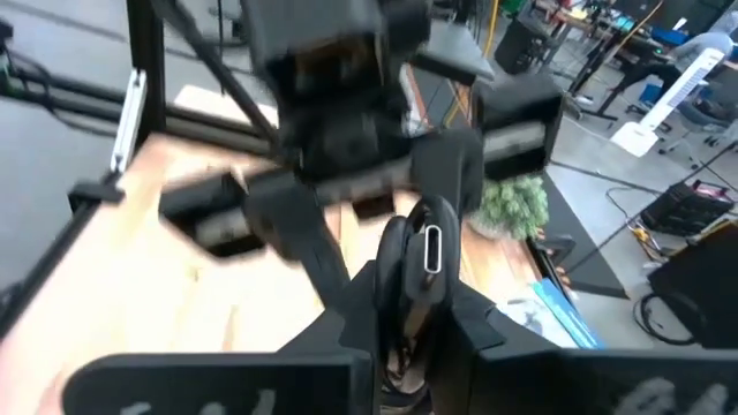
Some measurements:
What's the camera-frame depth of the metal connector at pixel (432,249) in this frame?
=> It's about 0.08 m away.
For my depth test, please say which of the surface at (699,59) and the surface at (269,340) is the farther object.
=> The surface at (699,59) is farther.
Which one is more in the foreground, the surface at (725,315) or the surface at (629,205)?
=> The closer one is the surface at (725,315).
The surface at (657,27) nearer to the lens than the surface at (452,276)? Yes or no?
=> no
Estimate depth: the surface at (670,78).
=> The surface at (670,78) sits about 4.44 m away.
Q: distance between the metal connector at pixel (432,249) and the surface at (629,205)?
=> 4.06 m or so.
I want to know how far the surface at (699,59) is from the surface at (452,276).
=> About 5.60 m apart.
